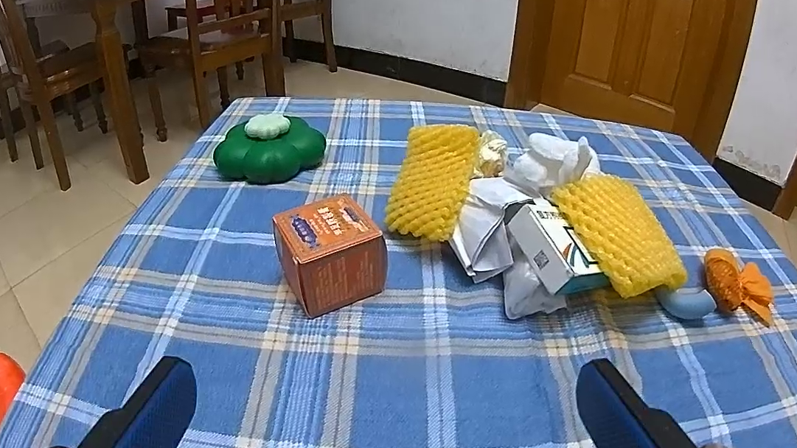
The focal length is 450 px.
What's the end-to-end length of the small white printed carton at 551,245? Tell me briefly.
It's 2.3 inches long.

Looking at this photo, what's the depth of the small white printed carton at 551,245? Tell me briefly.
Close to 8.8 inches.

